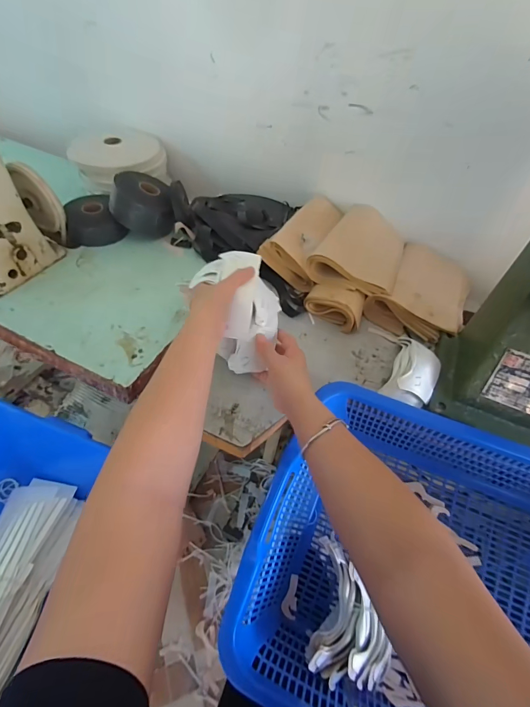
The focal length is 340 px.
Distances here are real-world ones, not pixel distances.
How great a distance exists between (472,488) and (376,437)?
6.47 inches

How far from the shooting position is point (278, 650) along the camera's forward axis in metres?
0.469

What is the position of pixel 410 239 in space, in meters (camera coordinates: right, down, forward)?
(0.312, -0.244, 0.735)

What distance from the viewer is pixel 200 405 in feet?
1.241

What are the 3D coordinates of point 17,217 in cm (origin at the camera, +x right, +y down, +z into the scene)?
(-42.6, -23.3, 58.8)

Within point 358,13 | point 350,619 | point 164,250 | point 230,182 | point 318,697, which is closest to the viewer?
point 318,697

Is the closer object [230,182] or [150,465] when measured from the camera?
[150,465]

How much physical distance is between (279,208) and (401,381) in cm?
51.5

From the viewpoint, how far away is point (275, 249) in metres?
0.641

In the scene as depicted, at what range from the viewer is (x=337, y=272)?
62.2 cm

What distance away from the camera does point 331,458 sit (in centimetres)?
36.5

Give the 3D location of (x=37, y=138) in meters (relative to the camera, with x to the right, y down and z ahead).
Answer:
(-0.712, -0.671, 1.069)

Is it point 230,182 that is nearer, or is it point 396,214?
point 396,214

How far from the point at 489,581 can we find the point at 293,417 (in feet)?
1.321

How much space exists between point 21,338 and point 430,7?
786 millimetres

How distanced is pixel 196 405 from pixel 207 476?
86.1 cm

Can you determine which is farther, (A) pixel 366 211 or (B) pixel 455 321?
(A) pixel 366 211

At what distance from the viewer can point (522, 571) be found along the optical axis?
50.3 centimetres

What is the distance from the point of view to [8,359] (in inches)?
54.13

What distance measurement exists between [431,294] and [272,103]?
19.58 inches

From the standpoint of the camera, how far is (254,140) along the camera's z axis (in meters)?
0.757

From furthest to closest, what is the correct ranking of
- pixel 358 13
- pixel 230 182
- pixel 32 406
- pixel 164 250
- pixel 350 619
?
pixel 32 406, pixel 230 182, pixel 164 250, pixel 358 13, pixel 350 619

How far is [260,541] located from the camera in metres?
0.445
